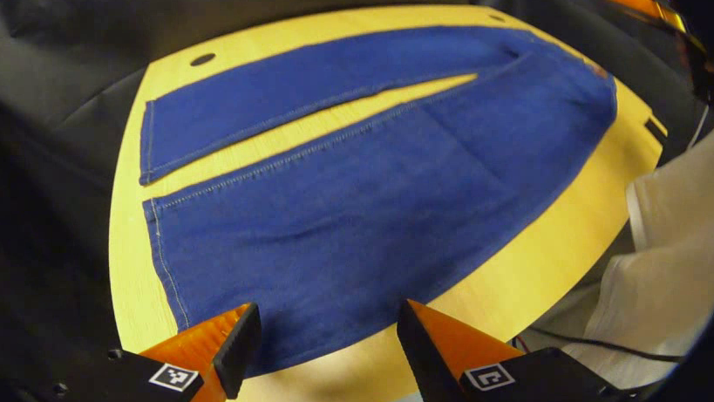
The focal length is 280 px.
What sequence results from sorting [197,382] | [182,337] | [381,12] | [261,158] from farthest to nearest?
[381,12] > [261,158] > [182,337] > [197,382]

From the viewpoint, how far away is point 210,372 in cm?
7.1

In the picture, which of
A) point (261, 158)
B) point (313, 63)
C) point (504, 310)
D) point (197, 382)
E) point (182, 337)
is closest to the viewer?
point (197, 382)

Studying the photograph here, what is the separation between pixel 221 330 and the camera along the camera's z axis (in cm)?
10.4

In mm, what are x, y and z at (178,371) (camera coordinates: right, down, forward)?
(-57, 66, 61)

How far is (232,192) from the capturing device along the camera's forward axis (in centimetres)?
22.4

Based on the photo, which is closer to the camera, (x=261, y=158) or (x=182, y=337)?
(x=182, y=337)

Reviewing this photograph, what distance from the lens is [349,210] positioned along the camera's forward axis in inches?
8.42

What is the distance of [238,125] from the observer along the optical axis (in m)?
0.28

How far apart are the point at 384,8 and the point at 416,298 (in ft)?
2.28

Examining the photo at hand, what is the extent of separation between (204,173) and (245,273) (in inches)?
5.02

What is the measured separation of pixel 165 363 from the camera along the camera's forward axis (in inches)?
2.67

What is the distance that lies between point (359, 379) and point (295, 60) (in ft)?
1.41

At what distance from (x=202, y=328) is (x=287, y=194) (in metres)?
0.14

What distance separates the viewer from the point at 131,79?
1.292 feet

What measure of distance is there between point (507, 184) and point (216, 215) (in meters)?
0.26

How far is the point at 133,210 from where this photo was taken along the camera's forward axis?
0.21m

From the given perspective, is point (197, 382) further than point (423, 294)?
No

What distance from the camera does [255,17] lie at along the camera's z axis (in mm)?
442

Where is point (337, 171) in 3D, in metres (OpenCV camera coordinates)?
(-0.016, -0.029, 0.237)

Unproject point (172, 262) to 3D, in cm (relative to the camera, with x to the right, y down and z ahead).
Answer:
(-14.7, 5.8, 18.3)

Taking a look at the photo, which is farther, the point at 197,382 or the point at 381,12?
the point at 381,12

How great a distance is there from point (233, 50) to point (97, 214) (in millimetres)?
612
